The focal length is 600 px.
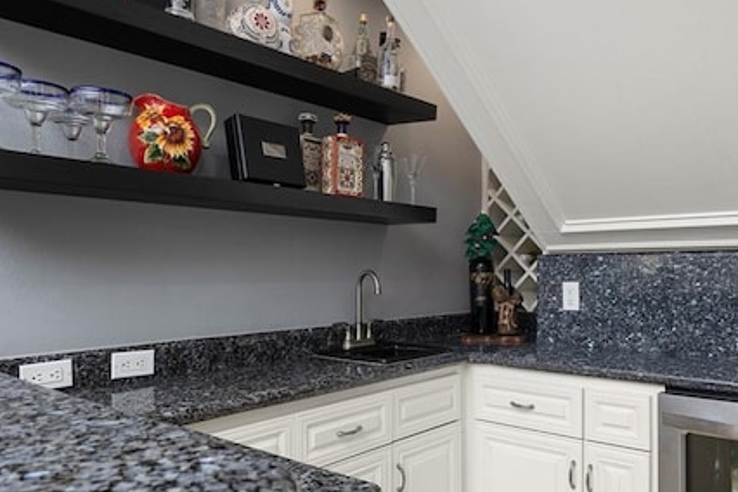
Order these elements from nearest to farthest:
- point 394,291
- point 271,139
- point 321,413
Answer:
point 321,413 < point 271,139 < point 394,291

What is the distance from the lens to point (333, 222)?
2.46 metres

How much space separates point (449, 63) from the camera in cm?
196

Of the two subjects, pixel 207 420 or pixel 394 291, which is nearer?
pixel 207 420

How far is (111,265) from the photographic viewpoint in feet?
6.10

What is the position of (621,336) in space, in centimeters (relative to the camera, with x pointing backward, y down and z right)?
(-226, 36, 101)

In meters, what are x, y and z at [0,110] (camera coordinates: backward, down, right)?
(-1.67, -0.34, -0.93)

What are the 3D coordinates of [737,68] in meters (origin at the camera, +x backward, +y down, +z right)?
(-1.56, -0.49, 1.01)

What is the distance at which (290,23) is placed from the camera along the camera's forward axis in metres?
2.15

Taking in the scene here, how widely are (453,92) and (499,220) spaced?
3.89ft

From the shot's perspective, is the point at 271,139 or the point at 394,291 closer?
the point at 271,139

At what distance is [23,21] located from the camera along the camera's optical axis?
1.71 metres

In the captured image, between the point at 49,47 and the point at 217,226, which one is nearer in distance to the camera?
the point at 49,47

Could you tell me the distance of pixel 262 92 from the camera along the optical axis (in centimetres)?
225

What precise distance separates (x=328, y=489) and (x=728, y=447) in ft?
4.89

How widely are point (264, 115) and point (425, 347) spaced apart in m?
1.08

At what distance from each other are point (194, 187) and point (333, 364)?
73 centimetres

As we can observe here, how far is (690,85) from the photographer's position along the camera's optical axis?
65.1 inches

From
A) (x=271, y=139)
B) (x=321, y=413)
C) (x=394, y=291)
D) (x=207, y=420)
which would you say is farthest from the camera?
(x=394, y=291)

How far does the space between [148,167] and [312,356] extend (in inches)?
34.9

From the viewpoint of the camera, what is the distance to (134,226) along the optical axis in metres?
1.92

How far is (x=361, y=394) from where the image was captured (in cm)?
185

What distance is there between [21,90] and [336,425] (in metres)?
1.16
